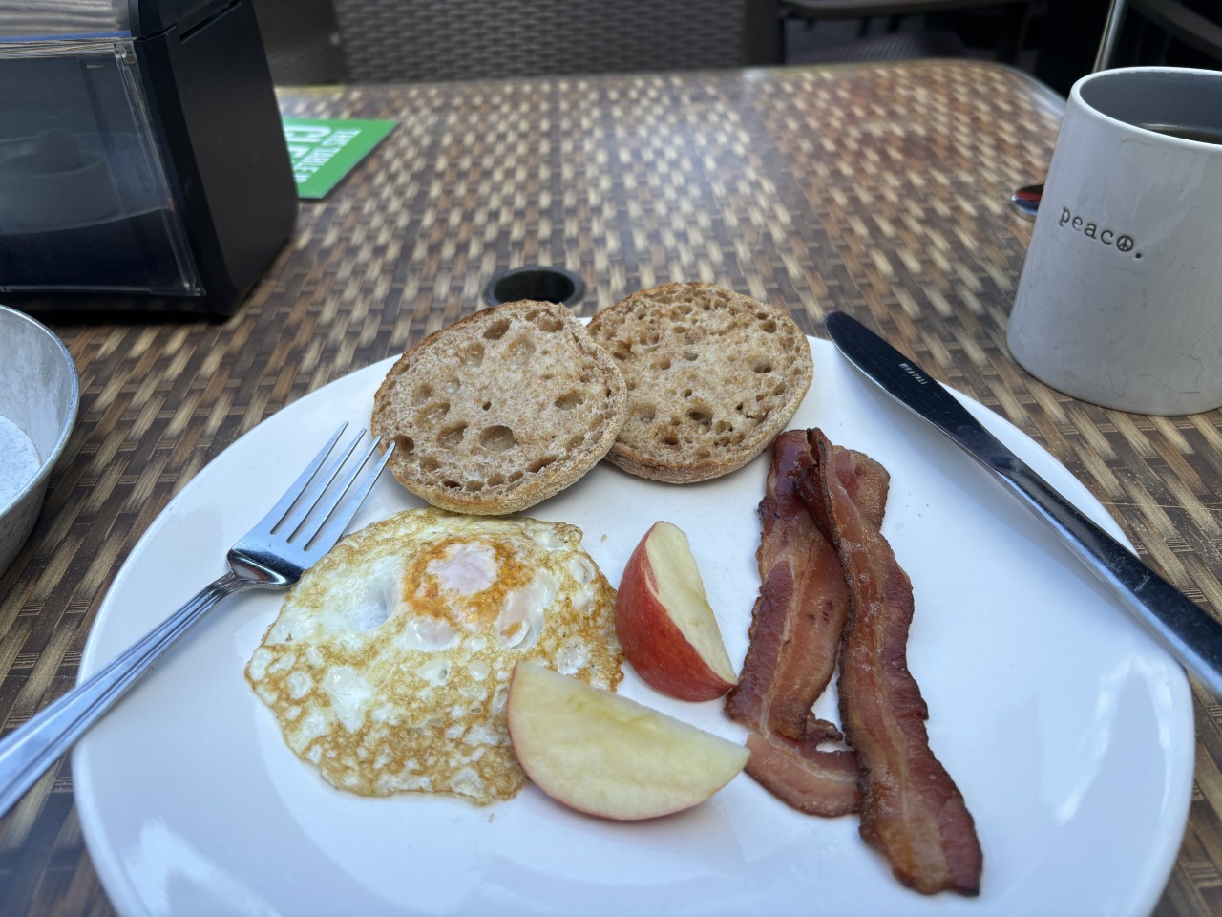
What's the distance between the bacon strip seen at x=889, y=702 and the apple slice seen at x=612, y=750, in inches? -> ~3.0 inches
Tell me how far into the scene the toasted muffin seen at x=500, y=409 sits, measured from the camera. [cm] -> The camera is 39.3 centimeters from the toasted muffin seen at x=500, y=409.
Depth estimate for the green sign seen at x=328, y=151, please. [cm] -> Approximately 67.4 centimeters.
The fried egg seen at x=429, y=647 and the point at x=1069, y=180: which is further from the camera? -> The point at x=1069, y=180 is the more distant one.
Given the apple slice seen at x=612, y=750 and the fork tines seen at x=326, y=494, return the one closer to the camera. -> Going with the apple slice.
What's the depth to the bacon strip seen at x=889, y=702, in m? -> I'd say 0.303 meters.
